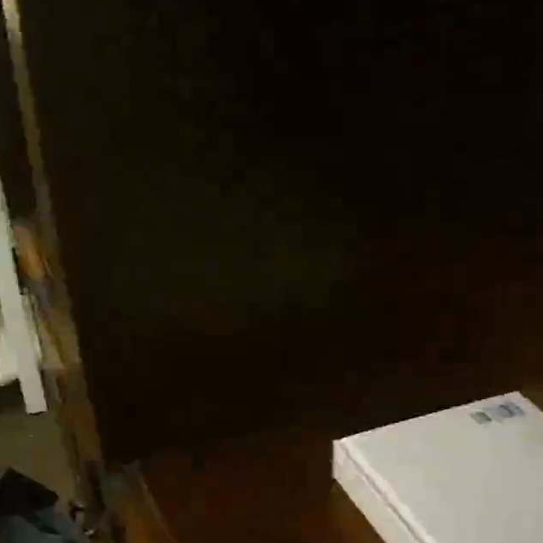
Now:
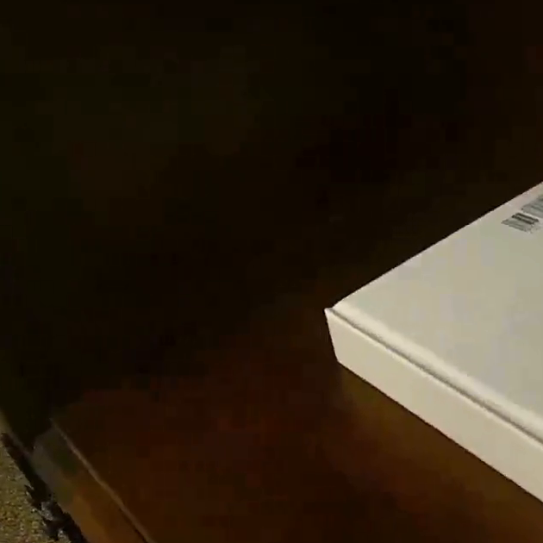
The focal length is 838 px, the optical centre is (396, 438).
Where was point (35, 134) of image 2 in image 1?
[181, 278]
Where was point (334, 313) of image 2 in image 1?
[340, 445]
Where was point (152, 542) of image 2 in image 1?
out of view
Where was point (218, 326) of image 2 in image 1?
[261, 429]
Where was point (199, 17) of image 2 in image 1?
[307, 229]
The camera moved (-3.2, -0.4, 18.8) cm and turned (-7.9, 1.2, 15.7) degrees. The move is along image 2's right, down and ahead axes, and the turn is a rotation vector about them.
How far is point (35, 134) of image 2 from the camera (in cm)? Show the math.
Match in image 1: (181, 278)
Lens distortion: too large to triangulate
Estimated depth ≈ 37.4 cm
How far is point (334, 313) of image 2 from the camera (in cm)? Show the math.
Match in image 1: (340, 445)
Lens distortion: small
With the camera's turn undone = (340, 445) rotated by (7.9, -1.2, -15.7) degrees = (310, 348)
Parallax in y = 348 − 313 = 35 px
Pixels from centre = 348 − 438 = -90 px
Depth = (focal length × move down − pixels from centre × move ahead) ÷ parallax = (838 × (-0.4) − (-90) × 18.8) ÷ 35 = (-335.2 − (-1692)) ÷ 35 = 1356.8 ÷ 35 = 38.8 cm
